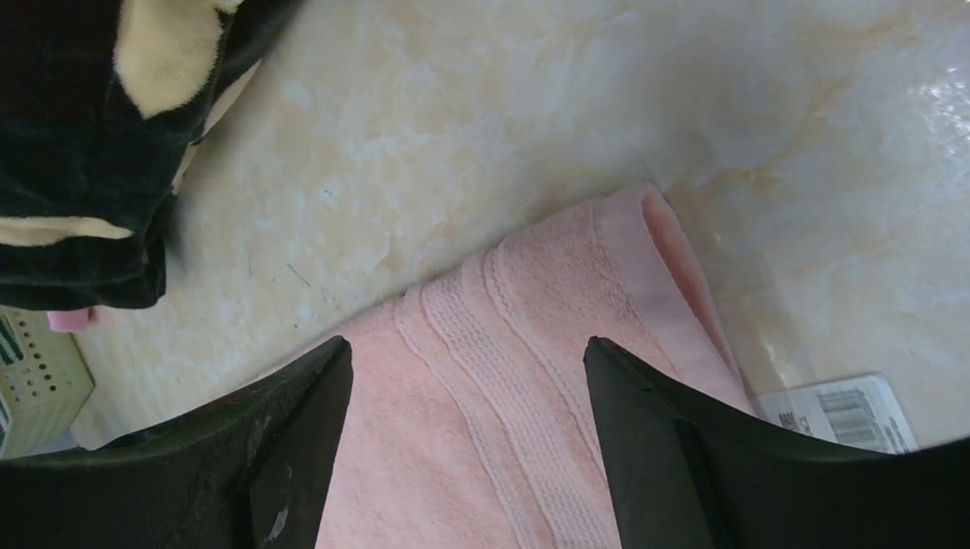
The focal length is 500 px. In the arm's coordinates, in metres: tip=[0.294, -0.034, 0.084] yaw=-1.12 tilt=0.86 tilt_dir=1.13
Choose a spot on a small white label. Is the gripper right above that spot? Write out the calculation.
Small white label: at (847, 412)
Spot straight below the gripper: (560, 302)
Gap right in the picture ≈ 0.097 m
Gap up in the picture ≈ -0.024 m
Picture right, in the arm's axes = (cos(yaw), sin(yaw)) = (cos(-1.12), sin(-1.12)) = (0.436, -0.900)
Picture up, in the arm's axes = (-sin(yaw), cos(yaw)) = (0.900, 0.436)
Move = gap right × picture right + gap up × picture up = 0.097 × (0.436, -0.900) + (-0.024) × (0.900, 0.436) = (0.021, -0.098) m
Target = tip + move = (0.294, -0.034) + (0.021, -0.098) = (0.315, -0.132) m
Length of the move = √(0.021² + (-0.098)²) = 0.100 m
Lined up (within 0.02 m)? 0.100 ≥ 0.02, so no
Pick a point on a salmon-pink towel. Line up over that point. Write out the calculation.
Salmon-pink towel: at (469, 466)
Spot straight below the gripper: (560, 302)
Gap right in the picture ≈ -0.058 m
Gap up in the picture ≈ -0.106 m
Picture right, in the arm's axes = (cos(yaw), sin(yaw)) = (cos(-1.12), sin(-1.12)) = (0.436, -0.900)
Picture up, in the arm's axes = (-sin(yaw), cos(yaw)) = (0.900, 0.436)
Move = gap right × picture right + gap up × picture up = -0.058 × (0.436, -0.900) + (-0.106) × (0.900, 0.436) = (-0.121, 0.006) m
Target = tip + move = (0.294, -0.034) + (-0.121, 0.006) = (0.173, -0.028) m
Length of the move = √((-0.121)² + 0.006²) = 0.121 m
Lined up before moving (within 0.02 m)? 0.121 ≥ 0.02, so no
